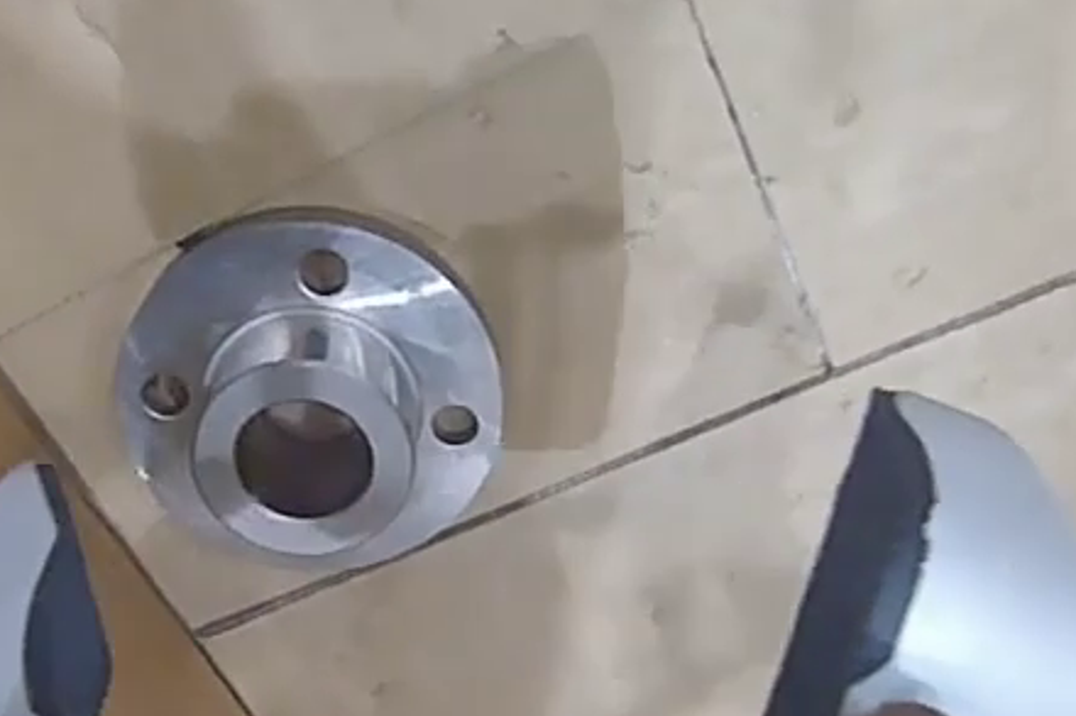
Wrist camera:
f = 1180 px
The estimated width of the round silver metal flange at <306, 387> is 5.5 centimeters.
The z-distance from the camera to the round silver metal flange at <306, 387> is 15.8 centimeters.
